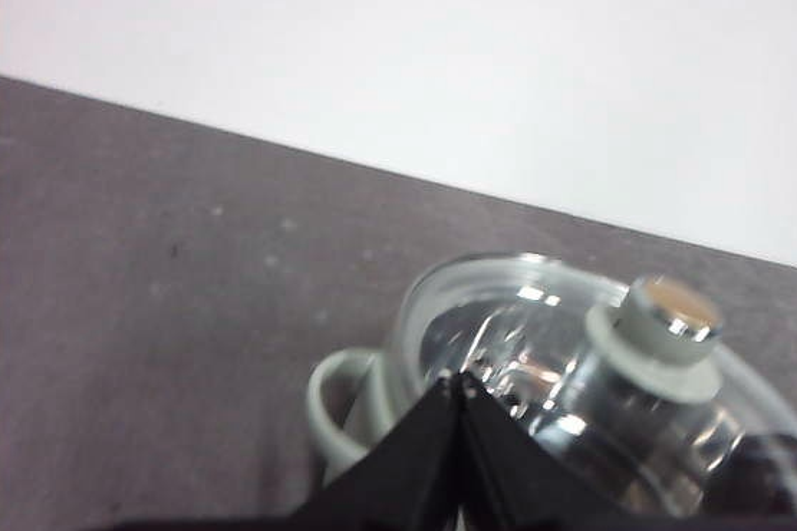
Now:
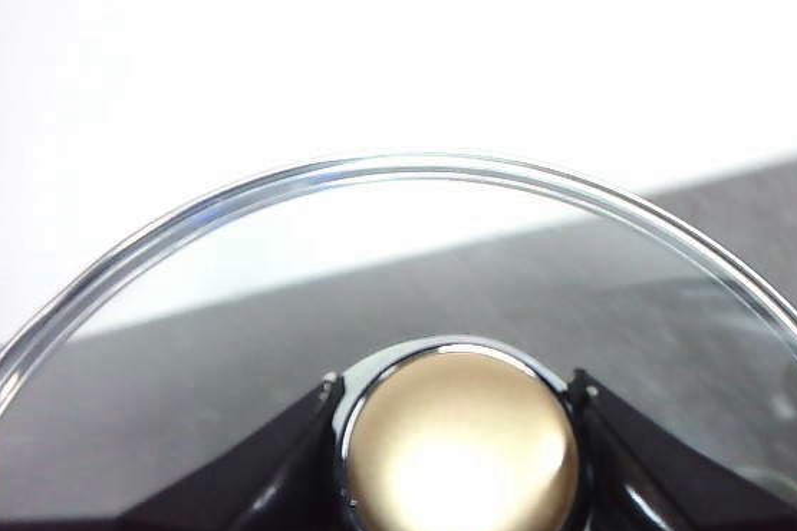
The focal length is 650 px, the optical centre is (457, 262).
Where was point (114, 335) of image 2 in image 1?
[138, 120]
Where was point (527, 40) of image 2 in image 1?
[630, 34]
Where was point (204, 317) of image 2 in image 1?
[231, 145]
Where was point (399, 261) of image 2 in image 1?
[426, 187]
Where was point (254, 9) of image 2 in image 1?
out of view
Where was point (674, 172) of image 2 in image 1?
[690, 227]
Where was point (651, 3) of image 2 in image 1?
[741, 57]
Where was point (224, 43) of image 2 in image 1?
out of view
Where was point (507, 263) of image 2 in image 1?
[525, 229]
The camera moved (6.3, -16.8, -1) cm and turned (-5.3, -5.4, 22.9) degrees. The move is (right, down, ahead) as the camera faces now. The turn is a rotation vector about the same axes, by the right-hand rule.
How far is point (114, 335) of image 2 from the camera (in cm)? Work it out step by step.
Same point in image 1: (138, 120)
Lens distortion: small
With the camera's turn undone = (138, 120) rotated by (5.3, 5.4, -22.9) degrees = (165, 186)
Parallax in y = 186 - 335 = -149 px
Pixels from centre = 186 - 262 = -76 px
Depth = (focal length * move down - pixels from centre * move ahead) / parallax = (650 * (-16.8) - (-76) * (-1)) / (-149) = (-10920 - 76) / (-149) = -10996 / (-149) = 73.8 cm
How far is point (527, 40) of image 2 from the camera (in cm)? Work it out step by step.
Same point in image 1: (630, 34)
Lens distortion: small
With the camera's turn undone = (630, 34) rotated by (5.3, 5.4, -22.9) degrees = (582, -107)
Parallax in y = -107 - 40 = -147 px
Pixels from centre = -107 - 262 = -369 px
Depth = (focal length * move down - pixels from centre * move ahead) / parallax = (650 * (-16.8) - (-369) * (-1)) / (-147) = (-10920 - 369) / (-147) = -11289 / (-147) = 76.8 cm
